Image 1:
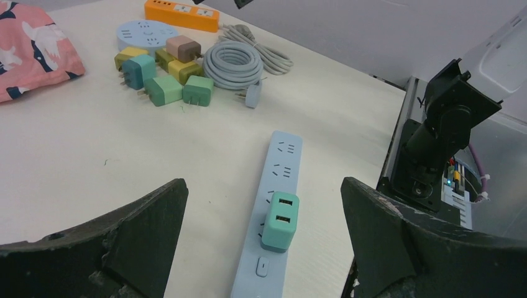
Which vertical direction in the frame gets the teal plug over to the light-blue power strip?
down
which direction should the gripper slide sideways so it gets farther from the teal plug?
left
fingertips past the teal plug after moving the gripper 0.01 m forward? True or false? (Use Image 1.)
false
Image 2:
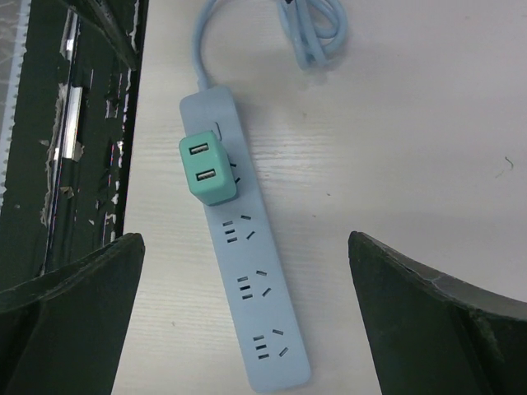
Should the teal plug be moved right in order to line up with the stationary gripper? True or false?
true
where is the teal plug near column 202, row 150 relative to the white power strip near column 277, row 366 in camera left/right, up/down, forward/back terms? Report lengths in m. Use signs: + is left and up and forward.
[+0.049, +0.146, -0.014]
